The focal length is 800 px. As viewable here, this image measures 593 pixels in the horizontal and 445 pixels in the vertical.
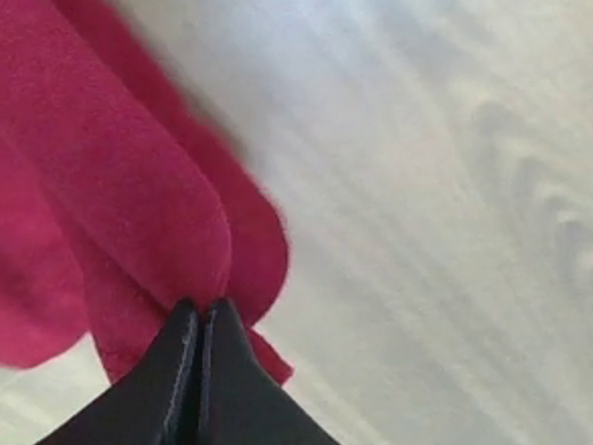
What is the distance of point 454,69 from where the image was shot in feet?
0.69

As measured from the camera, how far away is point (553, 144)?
0.745 ft

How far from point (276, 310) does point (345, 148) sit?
0.181ft

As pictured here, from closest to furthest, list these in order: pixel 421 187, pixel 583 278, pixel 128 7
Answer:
pixel 128 7
pixel 421 187
pixel 583 278

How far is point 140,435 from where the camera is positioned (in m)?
0.08

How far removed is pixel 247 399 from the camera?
0.10 meters

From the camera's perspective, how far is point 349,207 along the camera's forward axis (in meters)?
0.22

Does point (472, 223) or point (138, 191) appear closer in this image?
point (138, 191)

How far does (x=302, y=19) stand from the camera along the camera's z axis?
194mm

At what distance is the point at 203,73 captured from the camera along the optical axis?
19.6cm

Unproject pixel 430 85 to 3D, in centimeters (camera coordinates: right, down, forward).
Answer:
(3.5, -3.6, 21.0)

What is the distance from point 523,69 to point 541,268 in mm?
67

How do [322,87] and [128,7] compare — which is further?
[322,87]

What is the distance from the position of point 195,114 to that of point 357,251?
0.07 meters

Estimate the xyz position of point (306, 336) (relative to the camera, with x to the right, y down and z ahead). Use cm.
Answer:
(0.3, 3.5, 24.6)

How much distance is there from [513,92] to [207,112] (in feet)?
0.27

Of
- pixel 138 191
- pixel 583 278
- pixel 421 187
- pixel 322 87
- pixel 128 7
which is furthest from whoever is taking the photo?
pixel 583 278

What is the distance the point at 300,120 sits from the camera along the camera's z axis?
20.8 cm

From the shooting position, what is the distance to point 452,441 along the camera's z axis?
283 mm

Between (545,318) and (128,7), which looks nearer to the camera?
(128,7)

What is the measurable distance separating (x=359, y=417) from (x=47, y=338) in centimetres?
10.8

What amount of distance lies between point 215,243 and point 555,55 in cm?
11.3

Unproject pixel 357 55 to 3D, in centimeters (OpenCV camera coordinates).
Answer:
(1.5, -4.2, 20.2)
